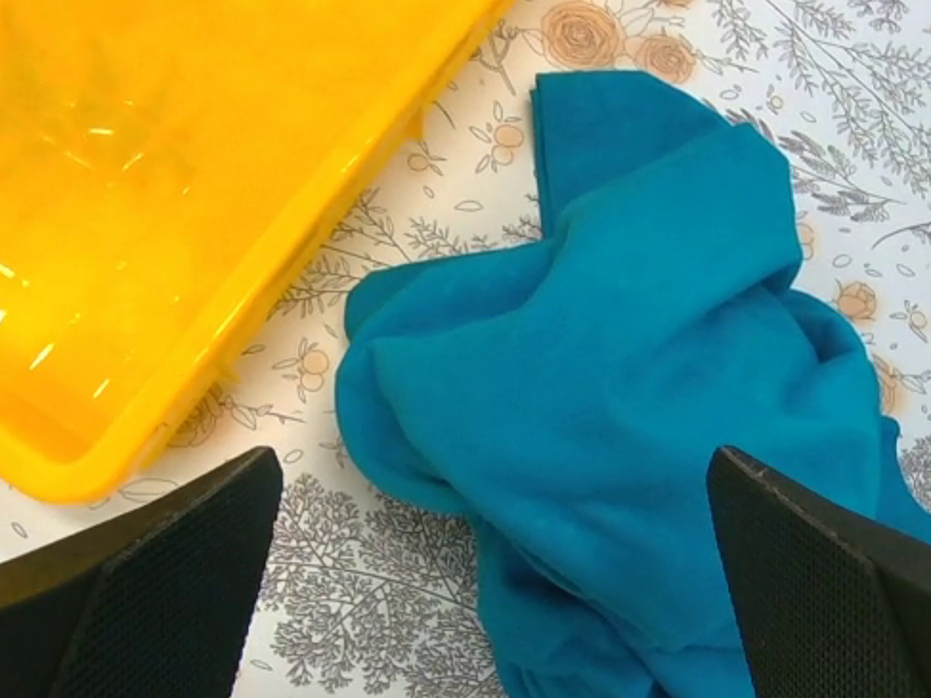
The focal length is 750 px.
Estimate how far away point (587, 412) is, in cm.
19.9
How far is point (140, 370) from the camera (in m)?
0.283
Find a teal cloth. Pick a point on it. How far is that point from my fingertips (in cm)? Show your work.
Where the fingertips would meet: pixel (492, 464), depth ≈ 14.9 cm
Teal cloth: pixel (547, 389), depth ≈ 20.1 cm
Forward = object depth − fingertip depth = 20.1 − 14.9 = 5.2 cm
Right of the fingertips ≈ 1.4 cm
Down from the fingertips ≈ -1.3 cm
Straight-line distance = √(forward² + right² + down²) = √(5.2² + 1.4² + (-1.3)²) = 5.5 cm
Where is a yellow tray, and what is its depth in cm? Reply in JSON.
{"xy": [148, 96], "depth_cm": 31.1}
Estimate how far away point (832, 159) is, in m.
0.349
